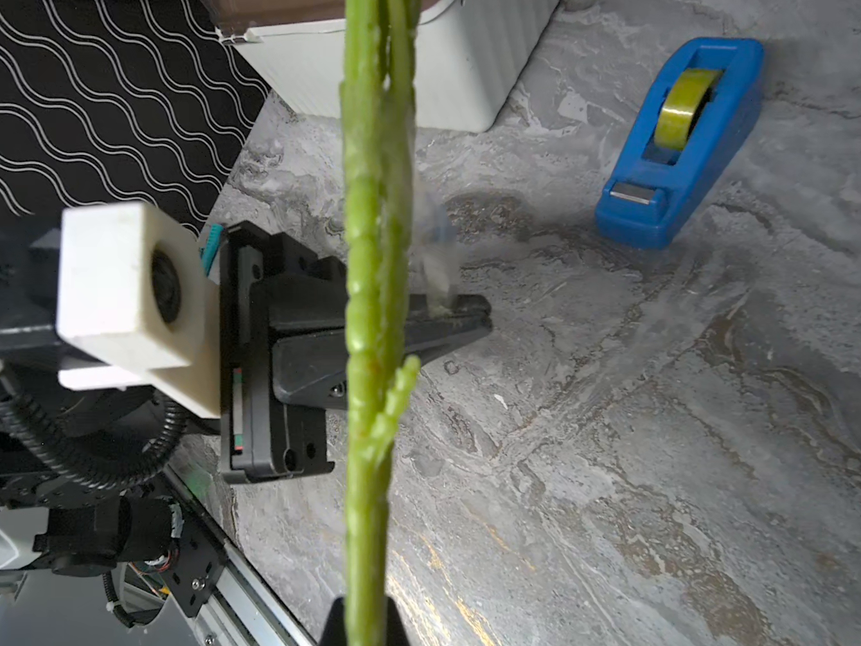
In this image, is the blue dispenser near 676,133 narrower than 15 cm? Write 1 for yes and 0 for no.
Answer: 1
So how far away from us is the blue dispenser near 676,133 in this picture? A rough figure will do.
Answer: 28 cm
